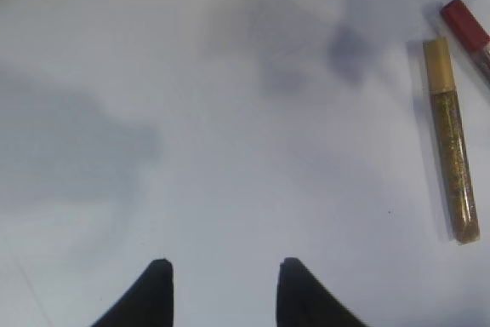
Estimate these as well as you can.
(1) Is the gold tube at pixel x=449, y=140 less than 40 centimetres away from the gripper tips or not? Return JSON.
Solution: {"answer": true}
